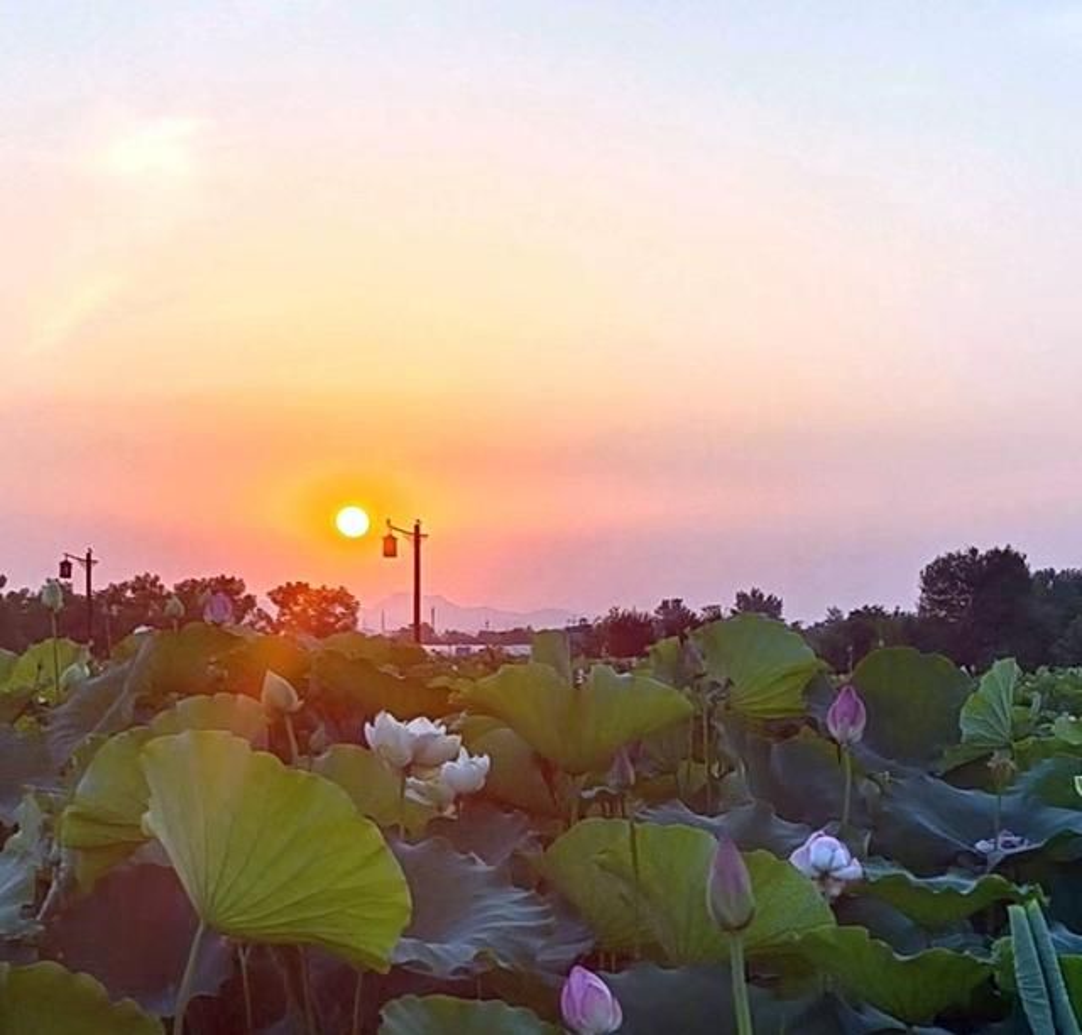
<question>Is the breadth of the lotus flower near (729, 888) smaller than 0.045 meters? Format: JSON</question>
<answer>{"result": false}</answer>
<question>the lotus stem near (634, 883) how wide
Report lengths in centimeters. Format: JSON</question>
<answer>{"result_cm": 1.1}</answer>
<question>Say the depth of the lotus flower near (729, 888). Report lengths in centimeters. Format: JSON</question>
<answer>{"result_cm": 330.2}</answer>
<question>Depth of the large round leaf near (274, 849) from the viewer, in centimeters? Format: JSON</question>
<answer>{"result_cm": 338.1}</answer>
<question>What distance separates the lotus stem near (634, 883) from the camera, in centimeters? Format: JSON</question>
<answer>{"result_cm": 386.0}</answer>
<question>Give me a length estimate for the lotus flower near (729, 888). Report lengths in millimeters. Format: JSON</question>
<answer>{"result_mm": 136}</answer>
